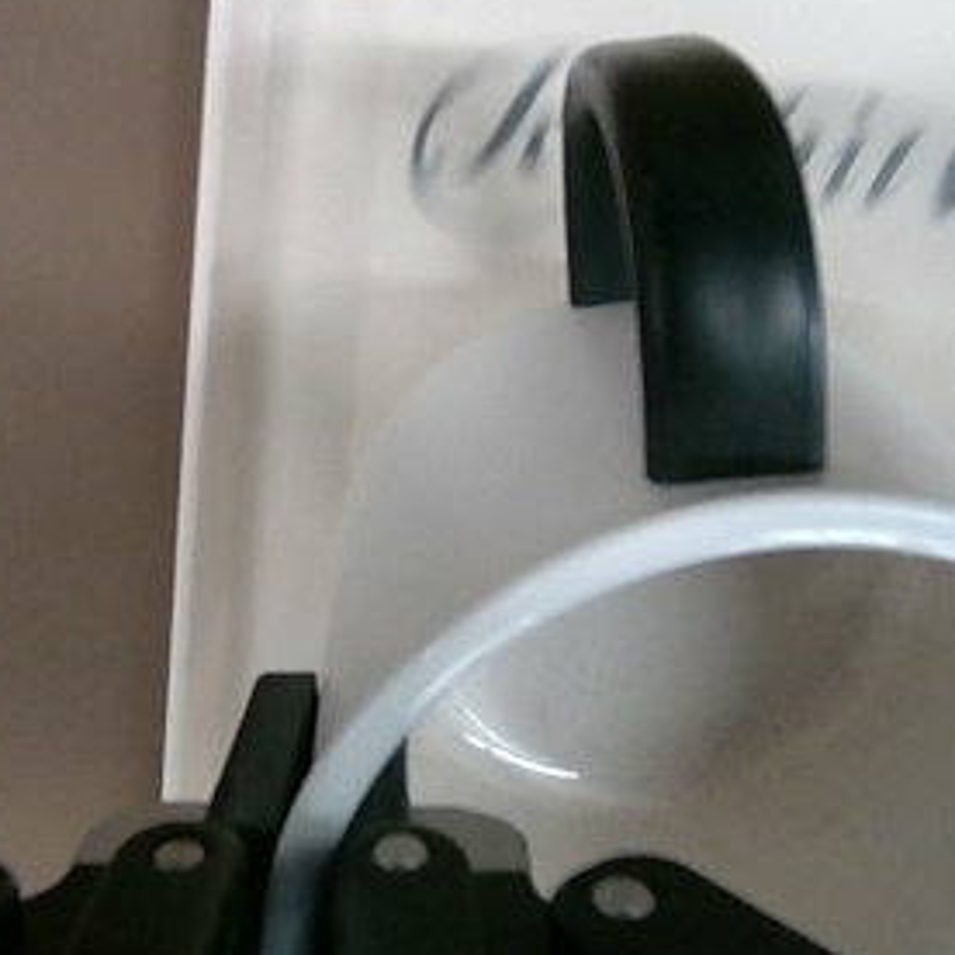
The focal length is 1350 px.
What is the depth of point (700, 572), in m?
0.191
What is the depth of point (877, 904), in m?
0.174
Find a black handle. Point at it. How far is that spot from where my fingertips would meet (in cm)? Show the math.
Where the fingertips would meet: at (324, 802), depth: about 16.4 cm
Black handle: at (707, 264), depth: about 11.6 cm
Forward = object depth - fingertip depth = 11.6 - 16.4 = -4.8 cm
Right of the fingertips: about 3.6 cm
Down from the fingertips: about -6.5 cm
Straight-line distance = sqrt(forward^2 + right^2 + down^2) = sqrt((-4.8)^2 + 3.6^2 + (-6.5)^2) = 8.8 cm
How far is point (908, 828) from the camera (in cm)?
17.8
